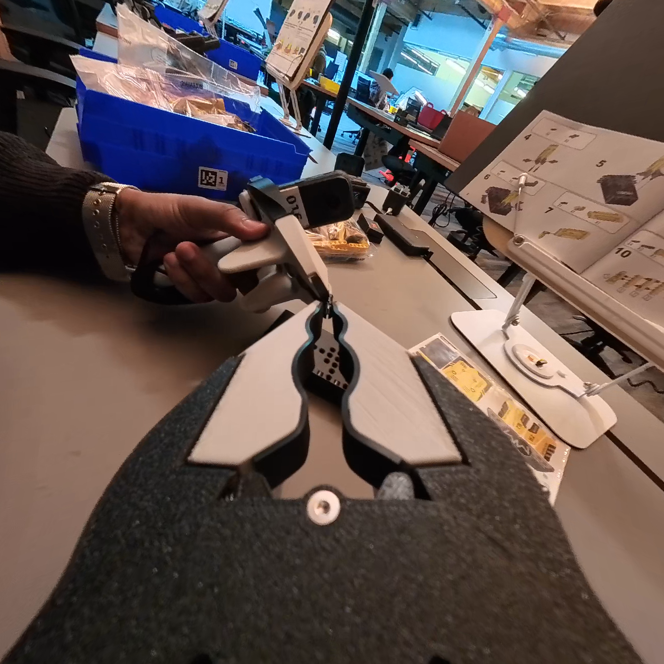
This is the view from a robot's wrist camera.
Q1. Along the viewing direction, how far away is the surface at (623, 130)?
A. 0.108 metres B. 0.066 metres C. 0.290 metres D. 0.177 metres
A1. C

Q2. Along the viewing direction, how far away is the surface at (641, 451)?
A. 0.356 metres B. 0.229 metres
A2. A

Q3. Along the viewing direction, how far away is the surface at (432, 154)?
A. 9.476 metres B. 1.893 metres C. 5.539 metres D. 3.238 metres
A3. B

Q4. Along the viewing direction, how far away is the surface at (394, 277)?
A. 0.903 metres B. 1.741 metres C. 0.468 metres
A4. C

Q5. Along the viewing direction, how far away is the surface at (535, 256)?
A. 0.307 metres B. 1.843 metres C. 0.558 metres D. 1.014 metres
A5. A

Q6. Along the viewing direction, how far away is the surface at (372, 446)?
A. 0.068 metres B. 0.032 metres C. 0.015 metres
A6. A

